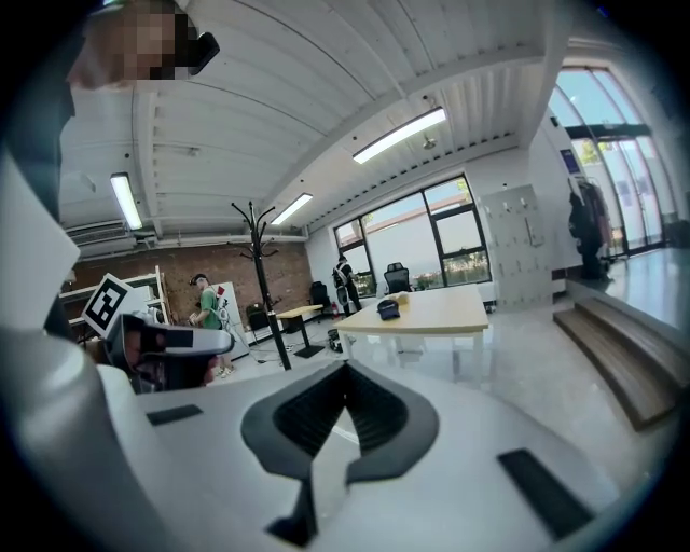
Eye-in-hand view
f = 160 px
| sensor-to-point <461, 224> distance (feet) | 9 |
| camera distance point <295, 240> minus point <299, 331> (feet) | 2 |
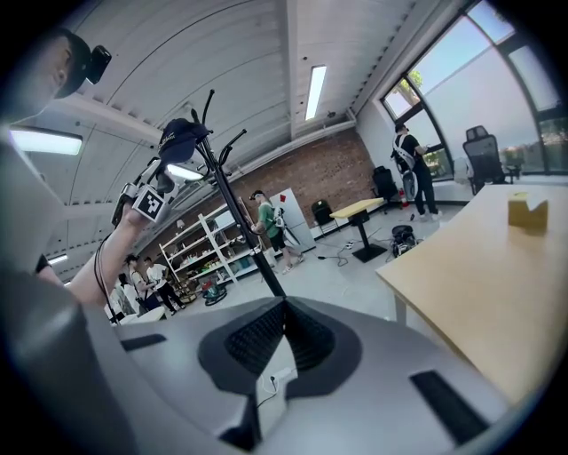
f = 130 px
| sensor-to-point <181, 192> distance (feet) | 9 |
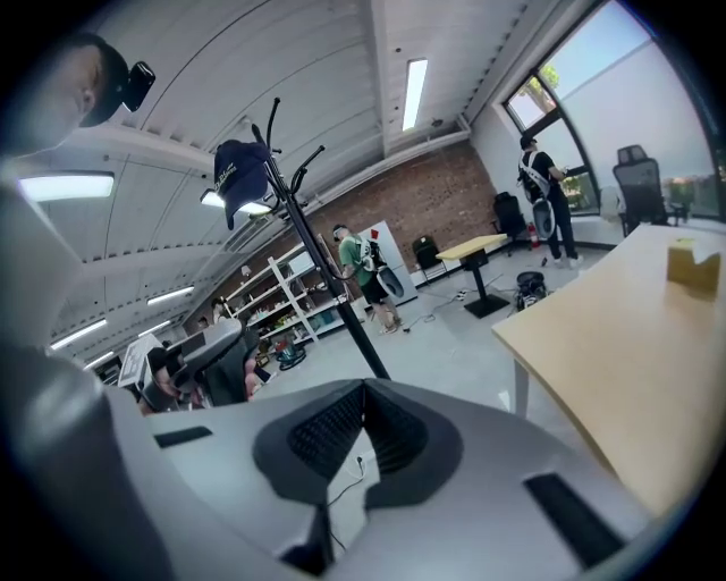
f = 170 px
| sensor-to-point <259, 257> distance (feet) | 13 |
